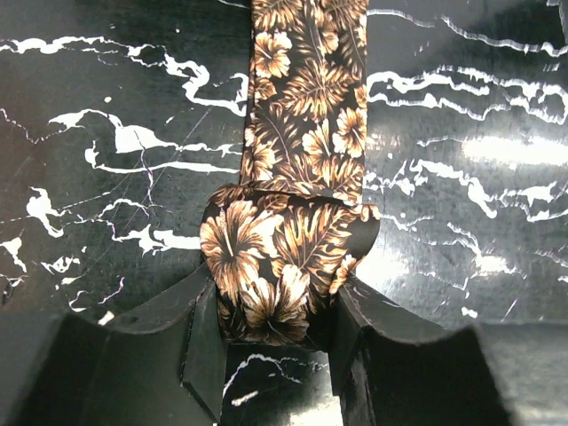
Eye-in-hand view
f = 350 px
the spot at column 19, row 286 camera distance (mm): 138
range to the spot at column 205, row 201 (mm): 158
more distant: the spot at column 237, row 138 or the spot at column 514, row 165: spot at column 514, row 165
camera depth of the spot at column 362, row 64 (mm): 181
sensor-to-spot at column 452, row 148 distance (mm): 188
